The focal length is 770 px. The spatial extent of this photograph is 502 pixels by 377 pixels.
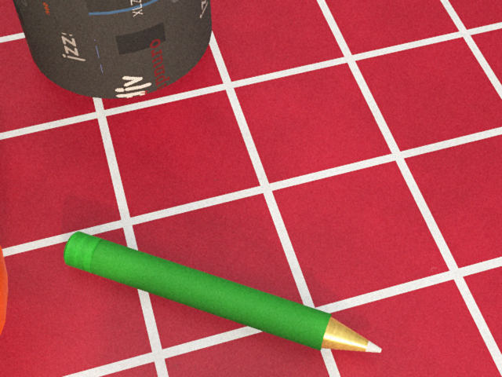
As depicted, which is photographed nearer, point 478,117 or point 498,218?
point 498,218

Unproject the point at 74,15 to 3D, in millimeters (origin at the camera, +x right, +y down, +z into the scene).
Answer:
(-60, -59, 262)

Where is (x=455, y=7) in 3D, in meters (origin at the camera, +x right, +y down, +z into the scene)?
(0.088, -0.078, 0.333)

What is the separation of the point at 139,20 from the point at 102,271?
0.087 m

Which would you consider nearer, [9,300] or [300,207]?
[9,300]

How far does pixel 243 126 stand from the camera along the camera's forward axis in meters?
0.297

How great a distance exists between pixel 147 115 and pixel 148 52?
2.8 centimetres

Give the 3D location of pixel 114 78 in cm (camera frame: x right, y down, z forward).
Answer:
(-5.1, -4.1, 28.8)

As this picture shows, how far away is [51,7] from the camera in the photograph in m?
0.262

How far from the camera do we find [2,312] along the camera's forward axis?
0.719 feet

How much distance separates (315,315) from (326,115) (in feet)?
0.299

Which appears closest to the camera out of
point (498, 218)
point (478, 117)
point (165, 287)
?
point (165, 287)

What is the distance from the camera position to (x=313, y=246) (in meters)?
0.267

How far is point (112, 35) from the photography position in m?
0.270

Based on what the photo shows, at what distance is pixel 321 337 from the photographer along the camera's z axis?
0.237 meters

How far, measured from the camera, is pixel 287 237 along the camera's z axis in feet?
0.884

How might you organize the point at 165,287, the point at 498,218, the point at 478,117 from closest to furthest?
the point at 165,287
the point at 498,218
the point at 478,117

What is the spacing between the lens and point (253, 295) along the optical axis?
0.244 m

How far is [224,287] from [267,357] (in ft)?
0.085

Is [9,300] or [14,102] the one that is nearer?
[9,300]

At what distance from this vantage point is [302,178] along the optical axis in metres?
0.283

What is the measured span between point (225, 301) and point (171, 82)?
0.098 metres

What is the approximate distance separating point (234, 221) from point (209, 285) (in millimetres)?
34
